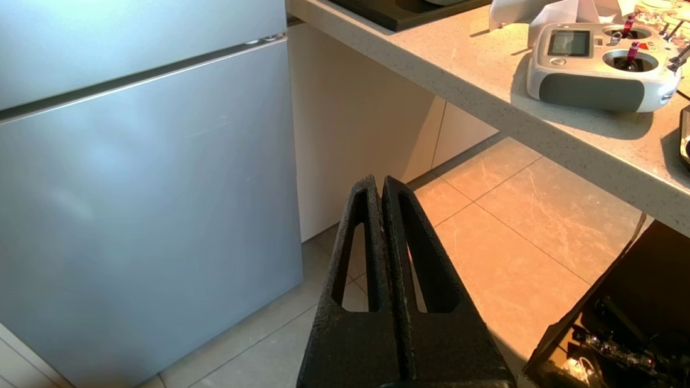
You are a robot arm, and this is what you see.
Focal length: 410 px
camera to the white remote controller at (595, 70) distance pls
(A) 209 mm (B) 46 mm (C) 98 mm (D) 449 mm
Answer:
D
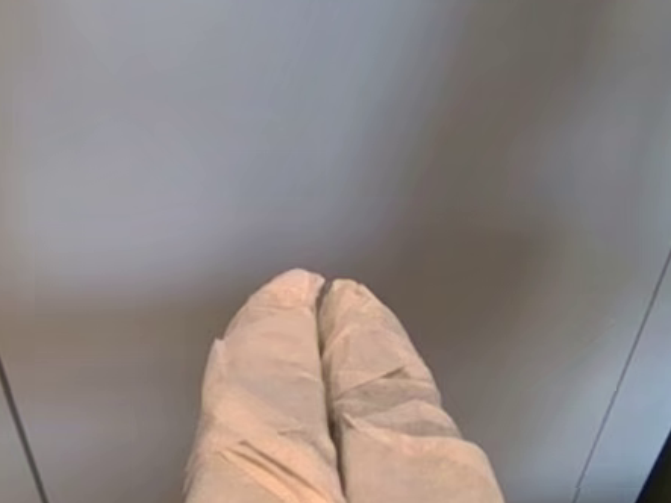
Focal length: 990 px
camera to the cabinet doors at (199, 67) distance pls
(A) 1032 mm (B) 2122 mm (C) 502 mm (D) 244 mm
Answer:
C
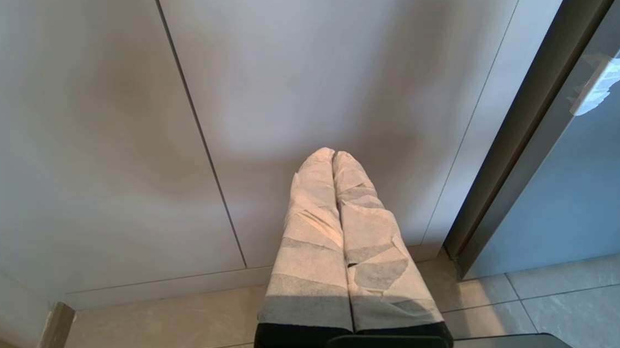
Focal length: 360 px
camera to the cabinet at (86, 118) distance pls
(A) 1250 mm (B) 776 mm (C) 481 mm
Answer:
C
